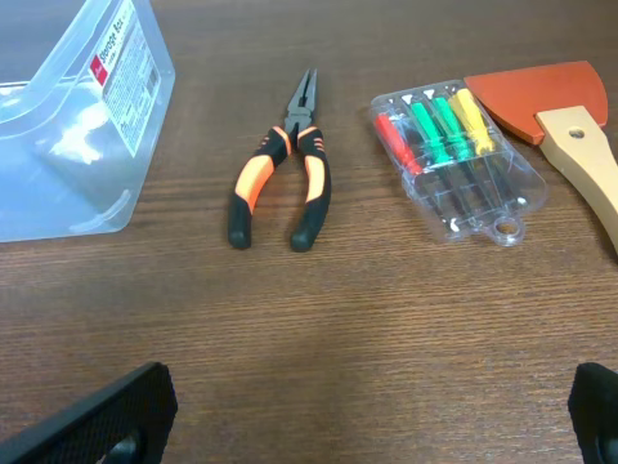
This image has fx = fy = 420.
**how far ahead of the gripper tips is the container at pixel (66, 66) along its axis
(Unit: mm)**
Approximately 138 mm

**How far does the container at pixel (66, 66) sit to either side of the jaws? (Unit: mm)**
144 mm to the left

**Say the move that gets the fingers lined up with the black-and-orange long-nose pliers. (Unit: mm)**
45 mm to the left and 12 mm up

**To aim the TCP right at the container at pixel (66, 66), is that up or down in the image?**
Up

**Would the hand remain short of the black-and-orange long-nose pliers following a 320 mm forward move along its axis? Reply YES or NO.**
NO

